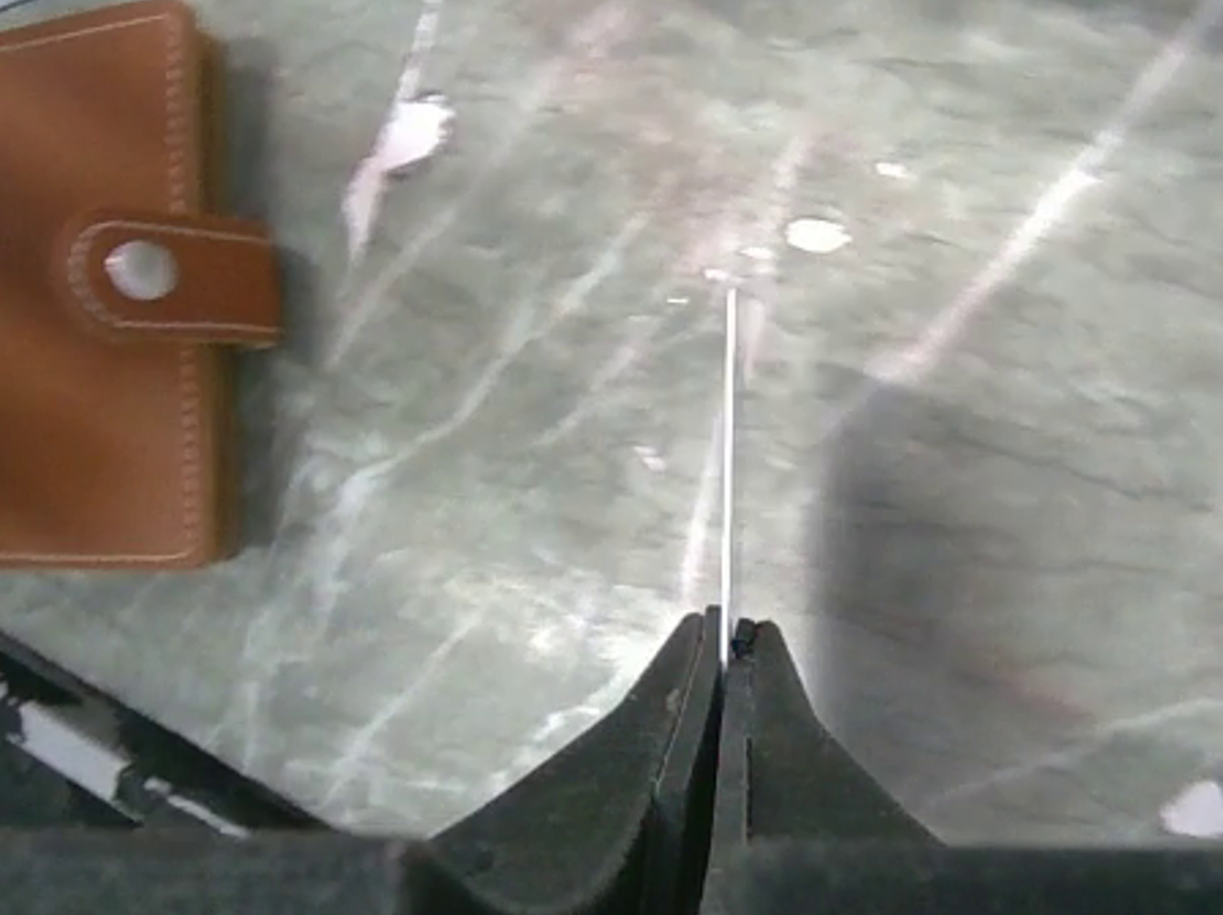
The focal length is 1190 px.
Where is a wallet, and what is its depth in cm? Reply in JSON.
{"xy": [102, 292], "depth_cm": 19.1}
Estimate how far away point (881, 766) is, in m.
0.191
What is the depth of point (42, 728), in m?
0.248
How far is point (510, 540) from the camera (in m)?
0.211
